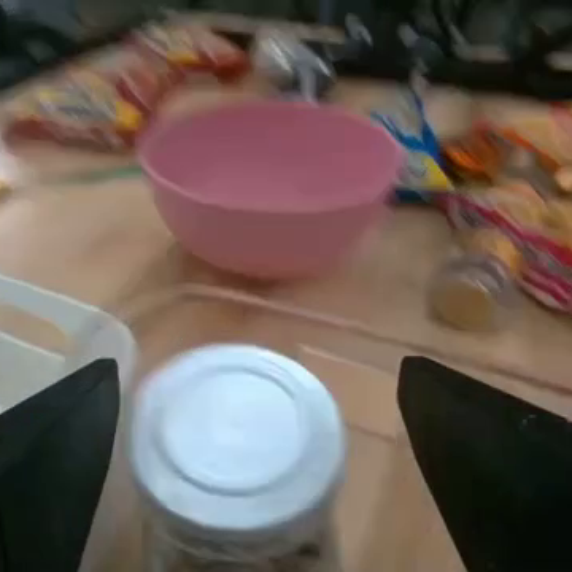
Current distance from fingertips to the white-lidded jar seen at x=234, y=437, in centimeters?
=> 1.5 centimeters.
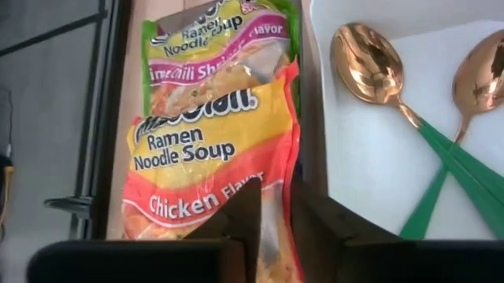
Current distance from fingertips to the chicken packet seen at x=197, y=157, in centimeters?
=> 5.4 centimeters.
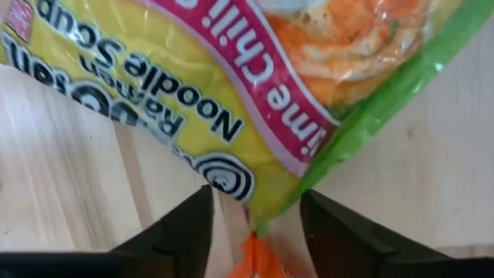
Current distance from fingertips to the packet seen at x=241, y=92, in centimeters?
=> 4.7 centimeters.
